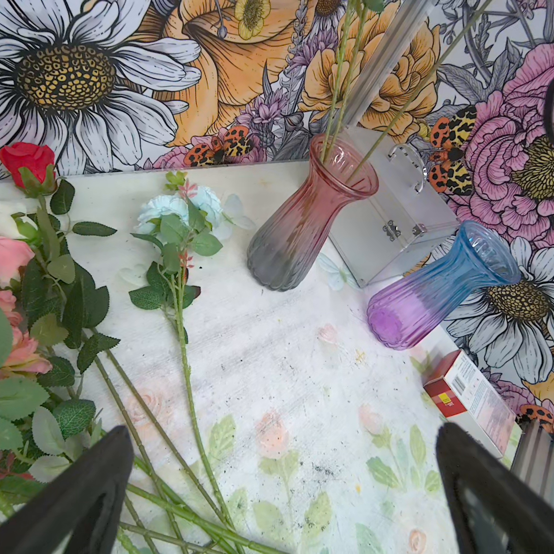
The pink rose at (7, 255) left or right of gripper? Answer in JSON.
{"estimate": "left"}
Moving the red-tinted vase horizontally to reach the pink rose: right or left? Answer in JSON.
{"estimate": "left"}
